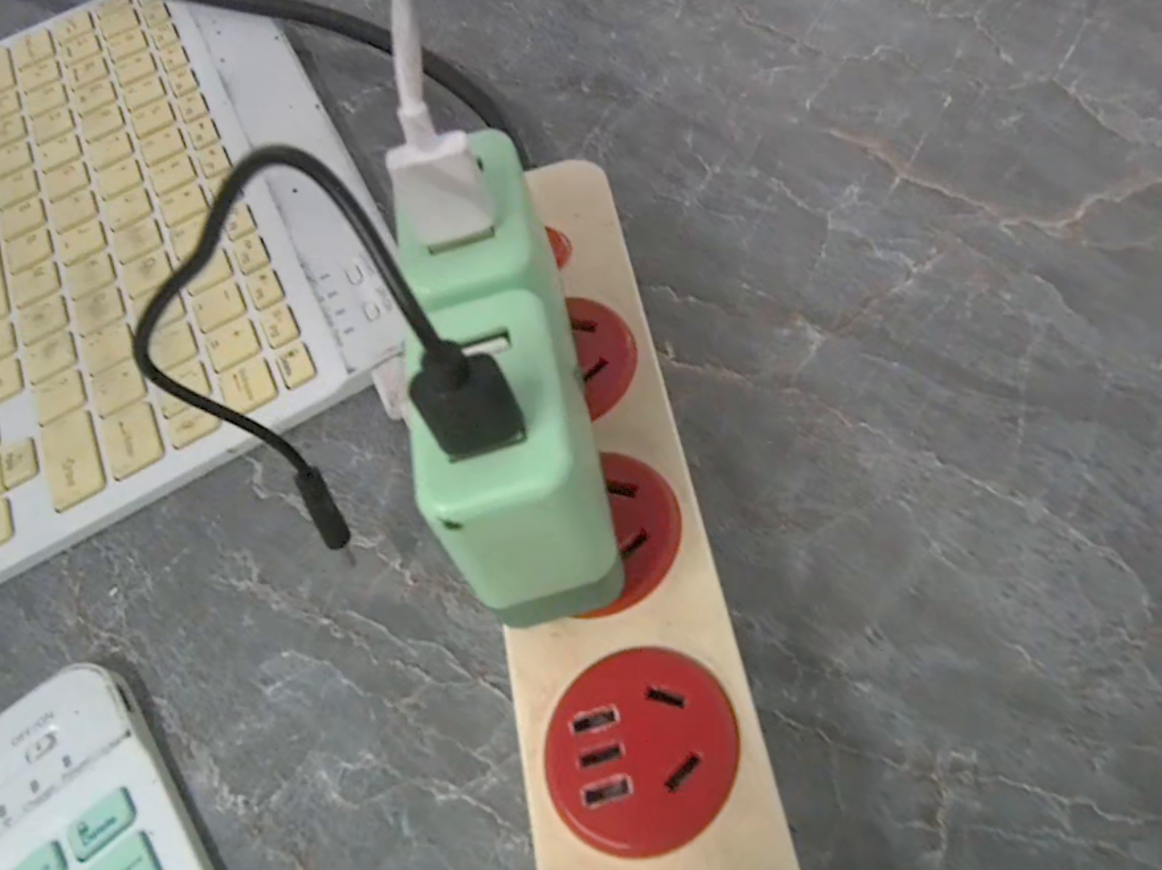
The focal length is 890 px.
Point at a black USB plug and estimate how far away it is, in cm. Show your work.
Position in the image: (460, 386)
Edges: (440, 341), (484, 452)
Apparent size = √((484 - 440)² + (452 - 341)²) = 119 px
Actual size ≈ 1.7 cm
Distance from the camera = focal length · actual size / apparent size = 890 · 1.7 / 119 = 12.7 cm
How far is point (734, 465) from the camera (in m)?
0.228
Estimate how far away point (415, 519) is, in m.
0.233
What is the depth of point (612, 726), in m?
0.168
